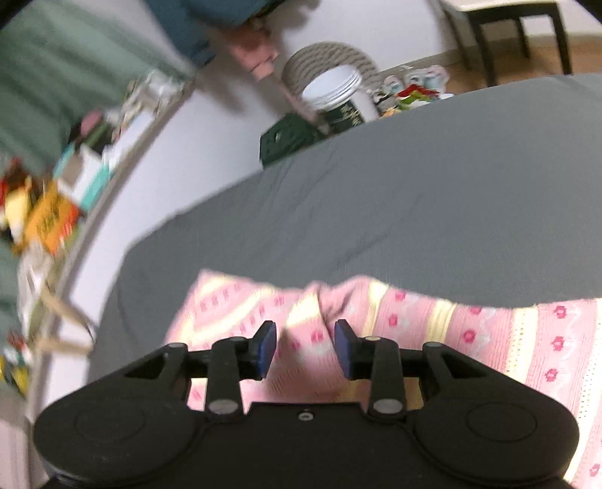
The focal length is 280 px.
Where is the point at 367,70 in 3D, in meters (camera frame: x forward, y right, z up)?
(1.081, 0.289, 0.902)

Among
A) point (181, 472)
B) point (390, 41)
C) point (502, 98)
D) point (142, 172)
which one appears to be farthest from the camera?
point (390, 41)

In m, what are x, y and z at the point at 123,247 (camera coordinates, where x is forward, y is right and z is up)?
(0.650, -0.501, 0.039)

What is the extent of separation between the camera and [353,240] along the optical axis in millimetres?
214

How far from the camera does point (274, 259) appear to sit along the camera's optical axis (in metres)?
0.258

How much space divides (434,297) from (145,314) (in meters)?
0.418

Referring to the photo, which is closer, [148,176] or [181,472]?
[181,472]

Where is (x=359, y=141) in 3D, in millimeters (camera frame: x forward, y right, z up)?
(264, 54, 122)

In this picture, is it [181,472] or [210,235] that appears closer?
[181,472]

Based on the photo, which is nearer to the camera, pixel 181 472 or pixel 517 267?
pixel 181 472

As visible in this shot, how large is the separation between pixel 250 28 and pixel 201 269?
3.300ft

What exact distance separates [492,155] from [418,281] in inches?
4.60

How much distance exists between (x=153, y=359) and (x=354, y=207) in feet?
0.633

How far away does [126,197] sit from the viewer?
675mm

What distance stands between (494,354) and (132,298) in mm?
556

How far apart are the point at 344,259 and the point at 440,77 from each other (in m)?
1.164

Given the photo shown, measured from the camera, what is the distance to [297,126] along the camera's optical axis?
97.9 cm

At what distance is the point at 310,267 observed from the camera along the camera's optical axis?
0.227 metres

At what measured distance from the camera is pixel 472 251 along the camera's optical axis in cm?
15.3

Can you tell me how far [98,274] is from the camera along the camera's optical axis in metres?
0.575

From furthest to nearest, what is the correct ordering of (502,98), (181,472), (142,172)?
(142,172) → (502,98) → (181,472)

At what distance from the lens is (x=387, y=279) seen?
18.1 cm

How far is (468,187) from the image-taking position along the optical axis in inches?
6.75
